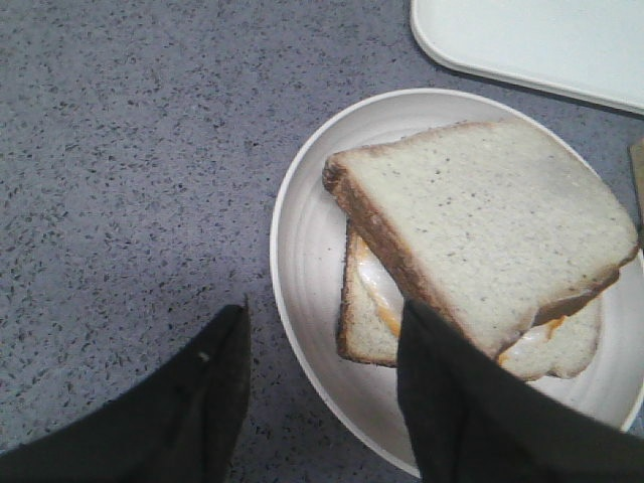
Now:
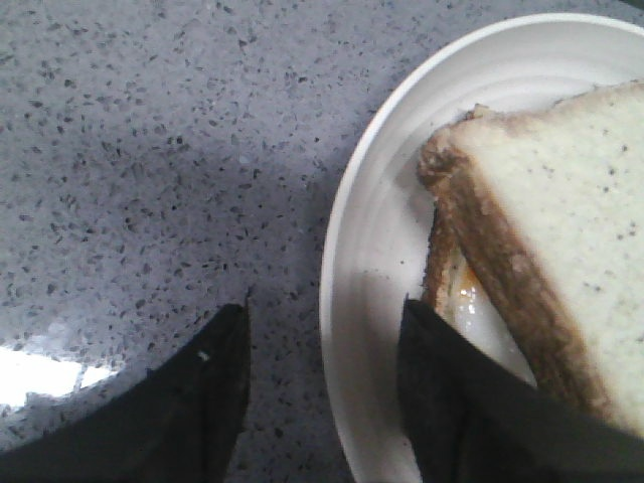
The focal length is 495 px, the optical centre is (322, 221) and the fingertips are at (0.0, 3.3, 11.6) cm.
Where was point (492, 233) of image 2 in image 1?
[362, 207]
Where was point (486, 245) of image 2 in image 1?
[360, 214]
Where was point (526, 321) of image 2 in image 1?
[386, 253]
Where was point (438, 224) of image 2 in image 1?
[348, 222]
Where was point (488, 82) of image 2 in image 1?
[373, 135]
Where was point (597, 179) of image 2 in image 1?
[427, 176]
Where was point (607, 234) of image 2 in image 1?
[432, 204]
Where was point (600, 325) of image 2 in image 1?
[424, 247]
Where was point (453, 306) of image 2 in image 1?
[356, 264]
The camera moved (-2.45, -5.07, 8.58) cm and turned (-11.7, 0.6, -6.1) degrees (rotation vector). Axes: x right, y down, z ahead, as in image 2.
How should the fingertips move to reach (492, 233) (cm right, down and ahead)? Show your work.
Match in image 1: (362, 207)
Lens distortion: small
With the camera's turn undone = (362, 207) rotated by (11.7, -0.6, 6.1) degrees = (365, 108)
Disparity in x = 365 − 492 = -127 px
Pixels from centre = 365 − 322 = 43 px
Depth = (focal length × move right − pixels from centre × move ahead) / disparity = (495 × (-2.45) − 43 × 8.58) / (-127) = (-1212.75 − 368.94) / (-127) = -1581.69 / (-127) = 12.5 cm
Right of the camera = (x − centre x) × depth / focal length = (492 − 322) × 12.5 / 495 = 4.3 cm
Down from the camera = (y − centre y) × depth / focal length = (233 − 221) × 12.5 / 495 = 0.3 cm
Offset = (right, down, depth) − fingertips = (4.3, 0.3, 12.5) − (0.0, 3.3, 11.6) = (4.3, -3.0, 0.9) cm
Between the fingers? no
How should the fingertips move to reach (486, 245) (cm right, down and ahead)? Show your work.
Match in image 1: (360, 214)
Lens distortion: small
With the camera's turn undone = (360, 214) rotated by (11.7, -0.6, 6.1) degrees = (362, 115)
Disparity in y = 115 − 245 = -130 px
Pixels from centre = 115 − 221 = -106 px
Depth = (focal length × move down − pixels from centre × move ahead) / disparity = (495 × (-5.07) − (-106) × 8.58) / (-130) = (-2509.65 − (-909.48)) / (-130) = -1600.17 / (-130) = 12.3 cm
Right of the camera = (x − centre x) × depth / focal length = (486 − 322) × 12.3 / 495 = 4.1 cm
Down from the camera = (y − centre y) × depth / focal length = (245 − 221) × 12.3 / 495 = 0.6 cm
Offset = (right, down, depth) − fingertips = (4.1, 0.6, 12.3) − (0.0, 3.3, 11.6) = (4.1, -2.7, 0.7) cm
Between the fingers? no
